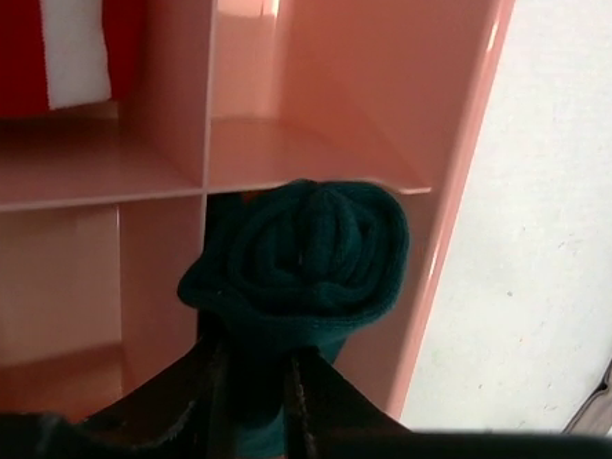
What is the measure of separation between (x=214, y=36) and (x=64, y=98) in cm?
3.5

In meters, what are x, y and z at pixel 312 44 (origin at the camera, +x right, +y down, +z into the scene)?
(0.002, -0.058, 0.172)

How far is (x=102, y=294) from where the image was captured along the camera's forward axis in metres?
0.19

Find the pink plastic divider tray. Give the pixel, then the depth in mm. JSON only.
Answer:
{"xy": [399, 51], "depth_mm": 144}

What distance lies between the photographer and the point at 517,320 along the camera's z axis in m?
0.37

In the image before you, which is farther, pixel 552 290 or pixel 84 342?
pixel 552 290

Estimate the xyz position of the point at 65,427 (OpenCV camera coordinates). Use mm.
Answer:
(-18, 15, 38)

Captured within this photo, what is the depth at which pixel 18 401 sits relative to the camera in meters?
0.18

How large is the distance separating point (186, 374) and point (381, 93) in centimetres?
9.4

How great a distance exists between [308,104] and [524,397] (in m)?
0.35

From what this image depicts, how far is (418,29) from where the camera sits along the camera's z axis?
0.454 ft

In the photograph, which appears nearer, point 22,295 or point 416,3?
point 416,3

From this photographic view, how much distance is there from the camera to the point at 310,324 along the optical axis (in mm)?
116

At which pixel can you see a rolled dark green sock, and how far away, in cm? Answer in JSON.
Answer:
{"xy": [309, 250], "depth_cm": 12.3}

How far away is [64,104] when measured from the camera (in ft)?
0.37

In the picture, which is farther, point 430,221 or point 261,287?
point 430,221

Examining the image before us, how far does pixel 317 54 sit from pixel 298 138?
27 mm

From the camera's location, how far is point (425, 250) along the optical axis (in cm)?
14.8

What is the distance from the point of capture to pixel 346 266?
0.12 m
